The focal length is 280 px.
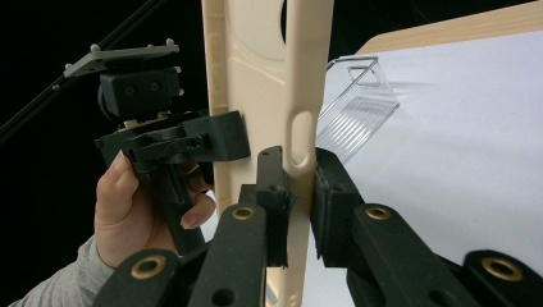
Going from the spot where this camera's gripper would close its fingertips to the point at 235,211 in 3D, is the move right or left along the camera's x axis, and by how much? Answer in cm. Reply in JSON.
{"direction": "left", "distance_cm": 1.8}

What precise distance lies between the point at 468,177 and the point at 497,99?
9.6 cm

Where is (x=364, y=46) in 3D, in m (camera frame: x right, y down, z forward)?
(0.200, -0.228, 0.594)

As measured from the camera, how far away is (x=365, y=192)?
0.292 metres

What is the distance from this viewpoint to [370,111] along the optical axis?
15.10 inches

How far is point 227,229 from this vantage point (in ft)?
0.209

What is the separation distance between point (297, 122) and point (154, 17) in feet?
3.532

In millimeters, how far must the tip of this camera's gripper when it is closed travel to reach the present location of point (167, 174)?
95

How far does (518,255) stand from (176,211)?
0.231 m

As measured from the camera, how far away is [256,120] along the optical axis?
5.50 inches

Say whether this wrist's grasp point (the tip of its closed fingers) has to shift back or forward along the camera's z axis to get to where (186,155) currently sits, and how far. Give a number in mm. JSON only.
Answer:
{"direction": "forward", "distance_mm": 36}

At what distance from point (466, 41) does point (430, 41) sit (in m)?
0.090

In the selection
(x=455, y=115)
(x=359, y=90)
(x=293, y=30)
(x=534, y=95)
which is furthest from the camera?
(x=359, y=90)

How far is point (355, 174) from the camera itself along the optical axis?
0.320 m

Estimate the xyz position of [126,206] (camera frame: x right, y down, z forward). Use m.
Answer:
(-0.099, 0.037, 0.191)

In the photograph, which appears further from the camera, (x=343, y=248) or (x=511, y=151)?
(x=511, y=151)

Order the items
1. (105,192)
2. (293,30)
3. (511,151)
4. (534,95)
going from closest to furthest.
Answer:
(293,30) < (105,192) < (511,151) < (534,95)

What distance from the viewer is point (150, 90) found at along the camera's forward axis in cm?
21.1

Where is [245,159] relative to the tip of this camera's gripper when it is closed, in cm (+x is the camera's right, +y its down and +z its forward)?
(-2.4, -0.3, 5.0)

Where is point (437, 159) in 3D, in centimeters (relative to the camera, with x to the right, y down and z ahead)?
(15.9, 0.6, 26.4)

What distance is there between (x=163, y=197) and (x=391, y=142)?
25.1 cm

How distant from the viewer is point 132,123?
20.5cm

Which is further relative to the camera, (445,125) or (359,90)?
(359,90)

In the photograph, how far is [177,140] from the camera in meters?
0.149

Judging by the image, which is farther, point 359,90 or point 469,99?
point 359,90

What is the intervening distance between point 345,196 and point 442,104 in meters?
0.297

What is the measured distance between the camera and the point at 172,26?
98.7 cm
